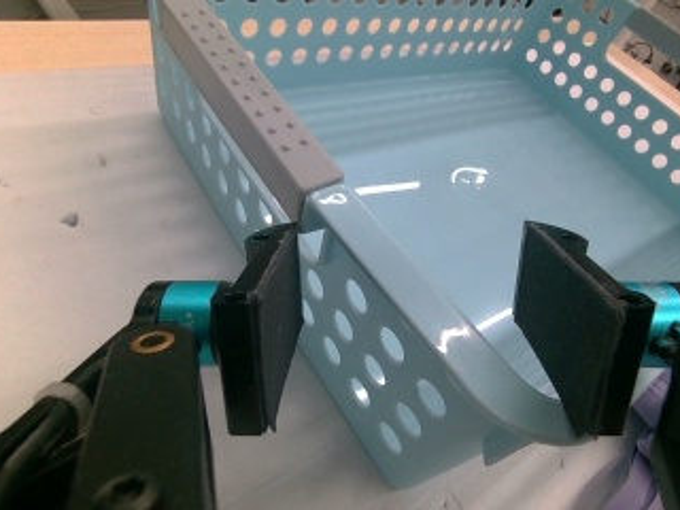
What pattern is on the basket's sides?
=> The sides have rows of round or oval holes.
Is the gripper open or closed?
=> It is open.
In this picture, how far from the camera is the basket floor located at [430, 181]? No need to be exact.
=> Depth: 24 centimeters.
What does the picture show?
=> An open gripper with black pads is at the corner of an empty light blue plastic basket with a grey handle, on a pale surface.
